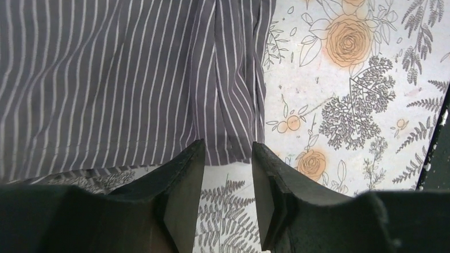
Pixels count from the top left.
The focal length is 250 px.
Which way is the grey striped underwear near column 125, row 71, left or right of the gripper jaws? It's left for the grey striped underwear near column 125, row 71.
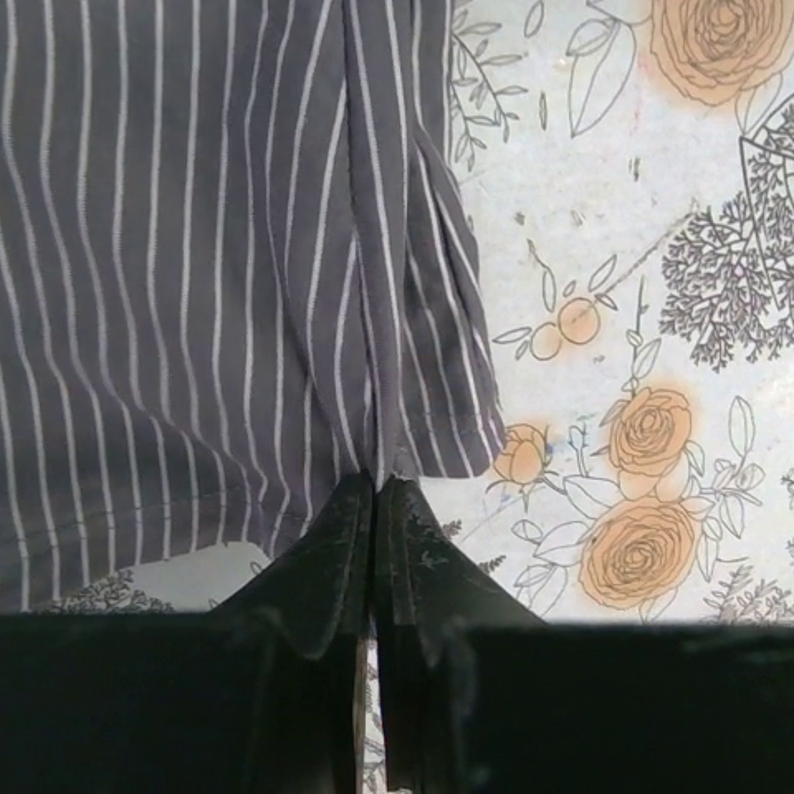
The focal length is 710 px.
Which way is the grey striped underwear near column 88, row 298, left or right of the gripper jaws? It's left for the grey striped underwear near column 88, row 298.
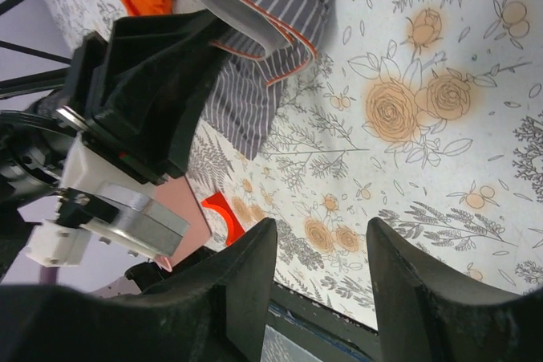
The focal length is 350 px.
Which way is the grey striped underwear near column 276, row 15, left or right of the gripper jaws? It's left for the grey striped underwear near column 276, row 15.
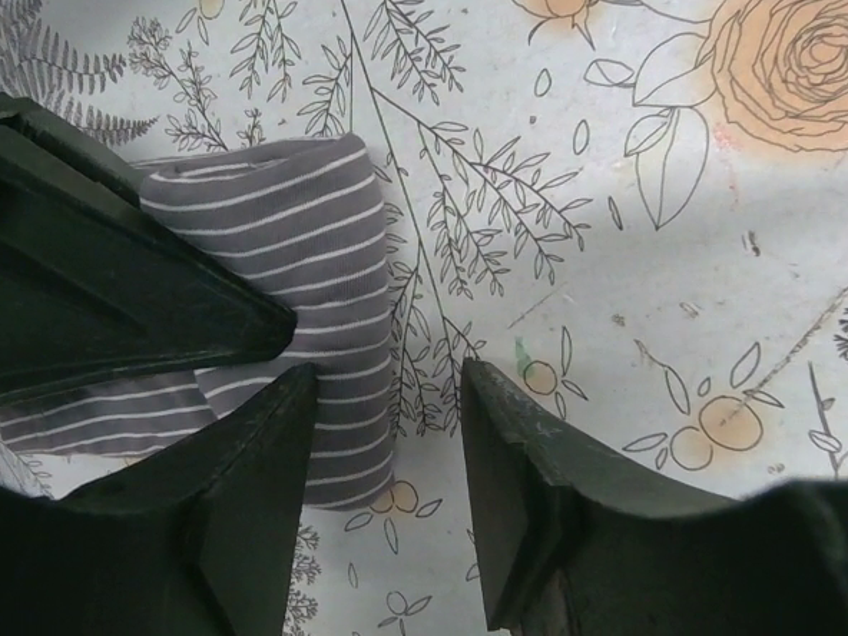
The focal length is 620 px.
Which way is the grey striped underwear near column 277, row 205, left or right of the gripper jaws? It's left for the grey striped underwear near column 277, row 205.
